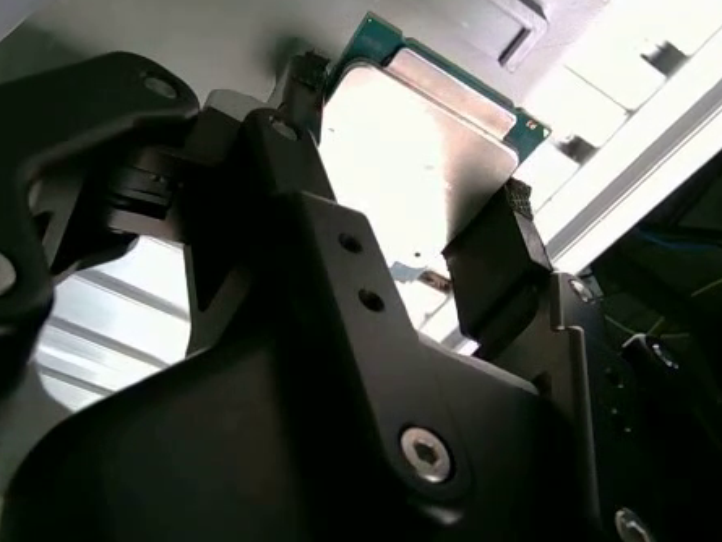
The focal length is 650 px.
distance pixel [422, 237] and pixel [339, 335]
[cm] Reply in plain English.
Around 9.4cm, point to point.
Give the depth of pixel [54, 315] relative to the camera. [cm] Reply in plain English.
About 29.5cm.
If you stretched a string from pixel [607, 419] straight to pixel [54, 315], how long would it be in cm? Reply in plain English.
Around 26.9cm.
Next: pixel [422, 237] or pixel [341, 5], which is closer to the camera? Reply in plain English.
Pixel [422, 237], it seems.
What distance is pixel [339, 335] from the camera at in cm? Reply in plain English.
Estimated at 7.6cm.
